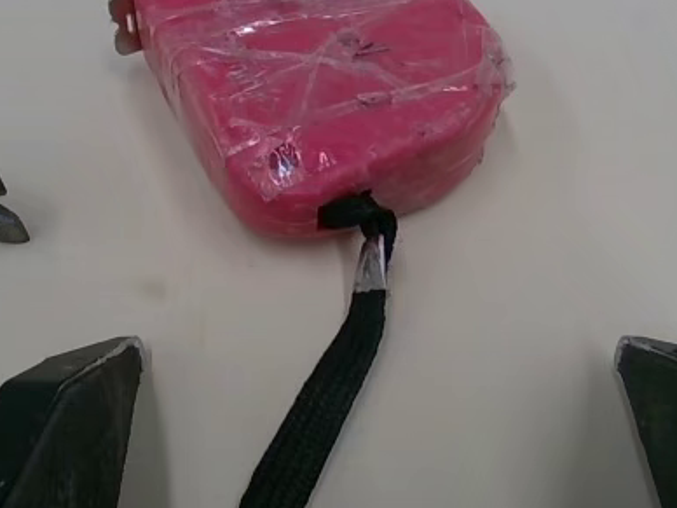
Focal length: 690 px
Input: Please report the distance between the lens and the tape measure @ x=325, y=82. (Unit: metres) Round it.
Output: 0.11 metres
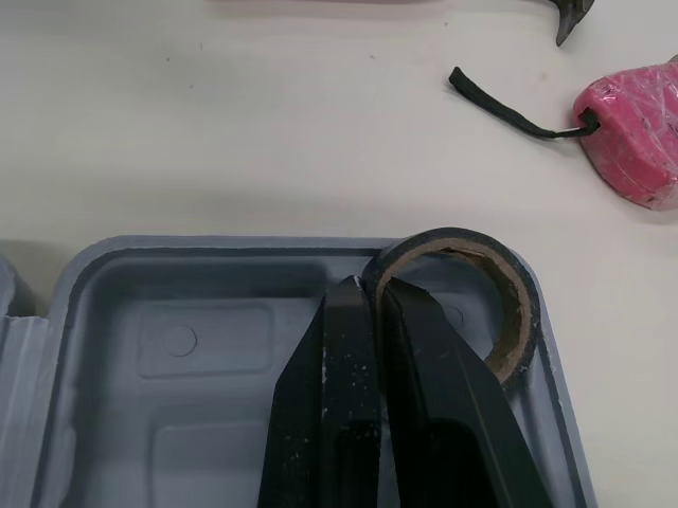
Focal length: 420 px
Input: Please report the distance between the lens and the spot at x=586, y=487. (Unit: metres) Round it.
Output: 0.10 metres
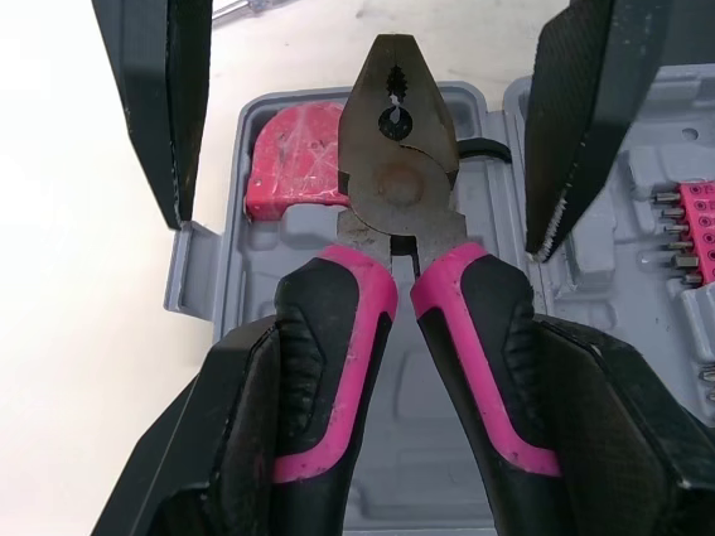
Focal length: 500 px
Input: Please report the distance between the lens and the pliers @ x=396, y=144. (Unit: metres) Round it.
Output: 0.12 metres
